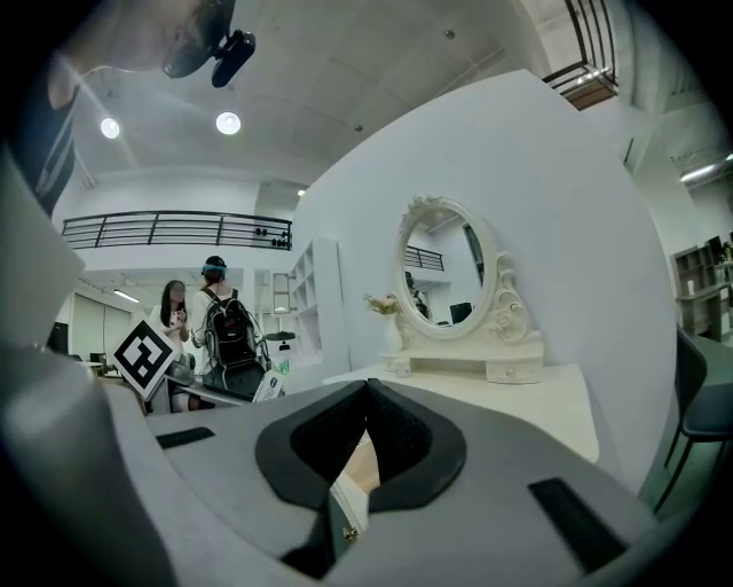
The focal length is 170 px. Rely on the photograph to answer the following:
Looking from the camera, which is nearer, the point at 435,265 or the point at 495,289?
the point at 495,289

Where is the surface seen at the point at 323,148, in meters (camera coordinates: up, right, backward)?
(3.844, -1.193, -3.728)

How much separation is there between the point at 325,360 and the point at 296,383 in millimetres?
293

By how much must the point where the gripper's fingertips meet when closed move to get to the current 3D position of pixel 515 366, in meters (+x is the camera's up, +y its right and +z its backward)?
(-0.154, 0.426, -0.277)

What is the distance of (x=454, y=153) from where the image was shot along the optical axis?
26.41 inches

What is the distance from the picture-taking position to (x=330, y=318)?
1.44 metres

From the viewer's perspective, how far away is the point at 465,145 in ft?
2.02

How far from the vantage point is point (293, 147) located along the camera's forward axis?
3.58 m

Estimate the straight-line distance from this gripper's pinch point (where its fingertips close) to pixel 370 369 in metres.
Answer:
0.90

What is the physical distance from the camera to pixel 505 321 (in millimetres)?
499

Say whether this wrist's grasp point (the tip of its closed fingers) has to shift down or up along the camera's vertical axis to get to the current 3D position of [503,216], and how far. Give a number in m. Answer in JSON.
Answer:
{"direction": "up", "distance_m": 0.352}

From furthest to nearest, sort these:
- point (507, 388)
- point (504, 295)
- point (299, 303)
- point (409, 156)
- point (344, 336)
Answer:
point (299, 303) → point (344, 336) → point (409, 156) → point (504, 295) → point (507, 388)

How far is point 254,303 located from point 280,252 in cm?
108.6

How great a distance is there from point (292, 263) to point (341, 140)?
132.31 inches

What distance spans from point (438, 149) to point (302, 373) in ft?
5.61

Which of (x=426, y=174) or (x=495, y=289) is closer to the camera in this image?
(x=495, y=289)

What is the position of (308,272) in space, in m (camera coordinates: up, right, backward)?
(0.205, -0.576, -1.608)

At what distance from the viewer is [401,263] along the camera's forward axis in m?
0.95

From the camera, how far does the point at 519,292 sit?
50.2 centimetres

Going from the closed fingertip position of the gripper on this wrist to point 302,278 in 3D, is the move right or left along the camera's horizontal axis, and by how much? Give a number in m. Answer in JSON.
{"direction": "left", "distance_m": 0.696}

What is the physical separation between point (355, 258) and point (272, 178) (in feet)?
13.29

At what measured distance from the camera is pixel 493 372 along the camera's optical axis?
445 millimetres

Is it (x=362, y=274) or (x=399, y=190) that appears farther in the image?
(x=362, y=274)

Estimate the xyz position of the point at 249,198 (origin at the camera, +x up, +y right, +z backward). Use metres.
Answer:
(2.259, -2.849, -3.353)

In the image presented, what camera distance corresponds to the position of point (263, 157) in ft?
10.70

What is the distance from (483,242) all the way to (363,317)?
3.044ft

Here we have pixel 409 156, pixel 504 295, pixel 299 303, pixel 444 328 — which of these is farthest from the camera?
pixel 299 303
